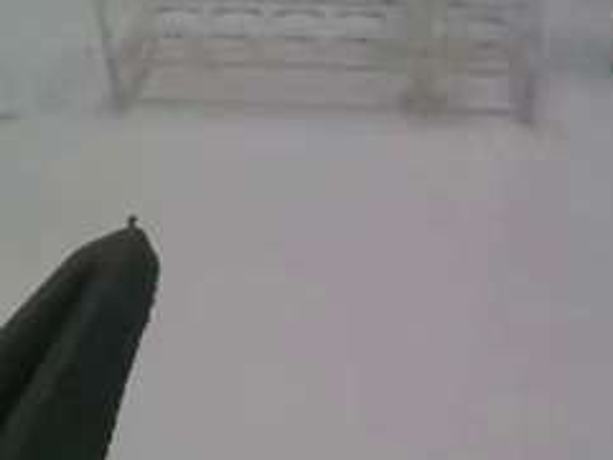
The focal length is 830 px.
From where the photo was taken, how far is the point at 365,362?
0.329 meters

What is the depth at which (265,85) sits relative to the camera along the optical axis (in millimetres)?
500

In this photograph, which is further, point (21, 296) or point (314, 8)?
point (314, 8)

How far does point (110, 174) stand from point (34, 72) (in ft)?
0.424

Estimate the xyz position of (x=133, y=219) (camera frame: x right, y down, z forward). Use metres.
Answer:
(-0.081, -0.004, 0.410)

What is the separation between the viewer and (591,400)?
0.306 metres

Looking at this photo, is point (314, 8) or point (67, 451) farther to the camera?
point (314, 8)

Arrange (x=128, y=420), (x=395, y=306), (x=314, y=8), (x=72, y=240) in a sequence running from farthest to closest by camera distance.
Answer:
(x=314, y=8), (x=72, y=240), (x=395, y=306), (x=128, y=420)

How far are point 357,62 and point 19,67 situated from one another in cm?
21.3

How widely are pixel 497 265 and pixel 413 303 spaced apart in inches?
1.82

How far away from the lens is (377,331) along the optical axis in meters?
0.341

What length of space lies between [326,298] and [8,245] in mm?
152

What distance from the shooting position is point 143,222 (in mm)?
407

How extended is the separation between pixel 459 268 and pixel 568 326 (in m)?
0.058

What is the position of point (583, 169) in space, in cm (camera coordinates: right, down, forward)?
(14.7, -3.2, 42.8)

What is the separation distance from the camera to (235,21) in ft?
1.614

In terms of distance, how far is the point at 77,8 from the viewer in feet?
1.991

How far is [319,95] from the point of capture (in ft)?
1.606

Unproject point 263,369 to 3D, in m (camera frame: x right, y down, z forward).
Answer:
(-0.016, 0.056, 0.328)

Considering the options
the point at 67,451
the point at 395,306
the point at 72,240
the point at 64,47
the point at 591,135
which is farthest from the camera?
the point at 64,47

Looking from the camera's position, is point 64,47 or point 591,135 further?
point 64,47

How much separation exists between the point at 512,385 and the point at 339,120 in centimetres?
21.1

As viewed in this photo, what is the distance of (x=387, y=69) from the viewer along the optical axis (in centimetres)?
48.1
